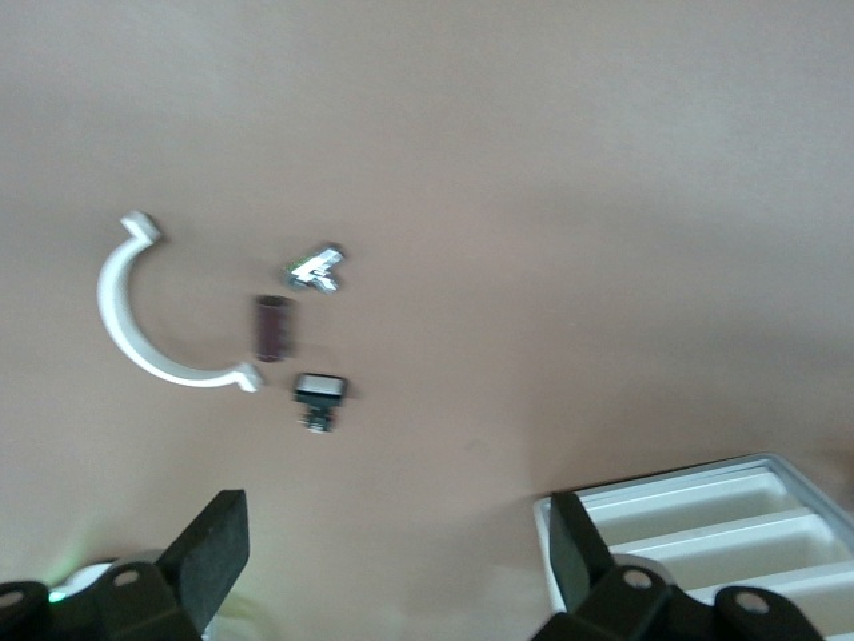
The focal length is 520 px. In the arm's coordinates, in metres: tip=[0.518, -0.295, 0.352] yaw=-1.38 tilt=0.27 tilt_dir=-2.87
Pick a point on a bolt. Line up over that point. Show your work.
Bolt: at (316, 269)
Going straight down, the gripper lands at: (410, 261)
Offset right in the picture ≈ -0.088 m
Offset up in the picture ≈ -0.001 m
Picture right, in the arm's axes = (cos(yaw), sin(yaw)) = (cos(-1.38), sin(-1.38)) = (0.190, -0.982)
Picture up, in the arm's axes = (-sin(yaw), cos(yaw)) = (0.982, 0.190)
Move = offset right * picture right + offset up * picture up = -0.088 * (0.190, -0.982) + (-0.001) * (0.982, 0.190) = (-0.018, 0.086) m
New position = tip + move = (0.518, -0.295) + (-0.018, 0.086) = (0.500, -0.209) m
Distance to move = sqrt((-0.018)^2 + 0.086^2) = 0.088 m
Lined up to begin with (within 0.02 m)? 0.088 >= 0.02, so no
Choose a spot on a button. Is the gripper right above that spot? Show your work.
Button: at (319, 397)
Going straight down, the gripper lands at: (410, 261)
Offset right in the picture ≈ -0.096 m
Offset up in the picture ≈ -0.131 m
Picture right, in the arm's axes = (cos(yaw), sin(yaw)) = (cos(-1.38), sin(-1.38)) = (0.190, -0.982)
Picture up, in the arm's axes = (-sin(yaw), cos(yaw)) = (0.982, 0.190)
Move = offset right * picture right + offset up * picture up = -0.096 * (0.190, -0.982) + (-0.131) * (0.982, 0.190) = (-0.147, 0.069) m
New position = tip + move = (0.518, -0.295) + (-0.147, 0.069) = (0.371, -0.226) m
Distance to move = sqrt((-0.147)^2 + 0.069^2) = 0.162 m
Lined up (within 0.02 m)? 0.162 >= 0.02, so no
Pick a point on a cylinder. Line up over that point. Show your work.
Cylinder: at (272, 329)
Going straight down, the gripper lands at: (410, 261)
Offset right in the picture ≈ -0.136 m
Offset up in the picture ≈ -0.059 m
Picture right, in the arm's axes = (cos(yaw), sin(yaw)) = (cos(-1.38), sin(-1.38)) = (0.190, -0.982)
Picture up, in the arm's axes = (-sin(yaw), cos(yaw)) = (0.982, 0.190)
Move = offset right * picture right + offset up * picture up = -0.136 * (0.190, -0.982) + (-0.059) * (0.982, 0.190) = (-0.084, 0.122) m
New position = tip + move = (0.518, -0.295) + (-0.084, 0.122) = (0.434, -0.173) m
Distance to move = sqrt((-0.084)^2 + 0.122^2) = 0.148 m
Lined up to begin with (within 0.02 m)? 0.148 >= 0.02, so no
